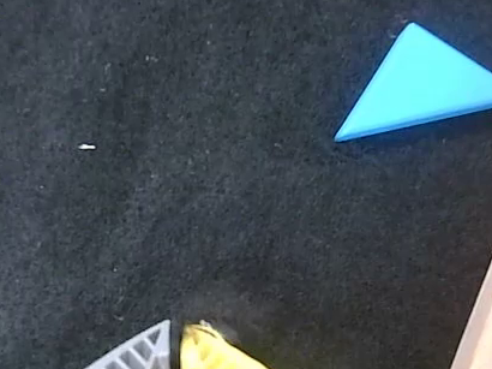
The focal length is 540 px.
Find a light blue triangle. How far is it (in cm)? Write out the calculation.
Pixel: (427, 84)
Edges: (407, 25), (429, 123)
Size in pixels = √((429 - 407)² + (123 - 25)²) = 100 px
True size ≈ 2.5 cm
Depth = focal length × true size / size in pixels = 540 × 2.5 / 100 = 13.5 cm
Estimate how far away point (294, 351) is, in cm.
14.5
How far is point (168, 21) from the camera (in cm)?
14.8
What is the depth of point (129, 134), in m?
0.147
